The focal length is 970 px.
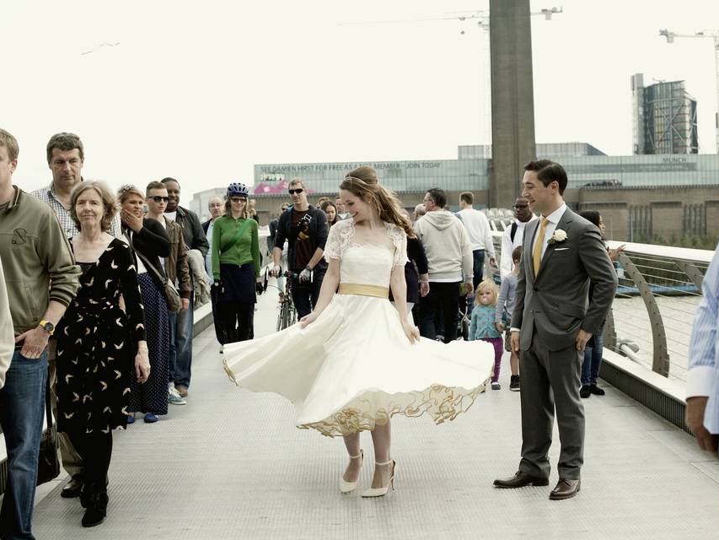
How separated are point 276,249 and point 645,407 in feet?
14.9

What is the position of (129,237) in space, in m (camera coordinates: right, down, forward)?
(-1.75, -0.25, 7.40)

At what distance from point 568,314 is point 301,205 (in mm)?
5339

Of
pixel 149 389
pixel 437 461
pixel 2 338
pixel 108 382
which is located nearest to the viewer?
pixel 2 338

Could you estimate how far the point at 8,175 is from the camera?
14.3 ft

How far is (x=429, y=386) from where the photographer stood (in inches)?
202

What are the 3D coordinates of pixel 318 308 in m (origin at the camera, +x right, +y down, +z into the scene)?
(-0.25, 0.23, 5.77)

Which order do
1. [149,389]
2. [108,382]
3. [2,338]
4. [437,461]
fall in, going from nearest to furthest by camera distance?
[2,338] → [108,382] → [437,461] → [149,389]

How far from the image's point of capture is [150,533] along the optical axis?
489 centimetres

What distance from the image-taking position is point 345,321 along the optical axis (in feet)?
18.4

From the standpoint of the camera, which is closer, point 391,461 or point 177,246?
point 391,461

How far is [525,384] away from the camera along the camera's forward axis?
18.9ft

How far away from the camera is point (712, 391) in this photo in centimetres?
236

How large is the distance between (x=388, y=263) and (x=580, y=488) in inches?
67.3

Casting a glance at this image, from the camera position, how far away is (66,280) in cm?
453

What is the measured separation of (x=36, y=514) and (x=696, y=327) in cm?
402

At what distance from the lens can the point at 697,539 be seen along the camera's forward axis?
4.64m

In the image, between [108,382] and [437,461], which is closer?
[108,382]

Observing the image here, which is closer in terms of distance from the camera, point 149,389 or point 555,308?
point 555,308

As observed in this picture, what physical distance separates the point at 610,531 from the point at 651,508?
48cm

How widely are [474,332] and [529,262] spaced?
138 inches

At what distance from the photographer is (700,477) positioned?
5789mm

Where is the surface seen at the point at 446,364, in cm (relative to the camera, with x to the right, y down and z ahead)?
(49, 53, 544)
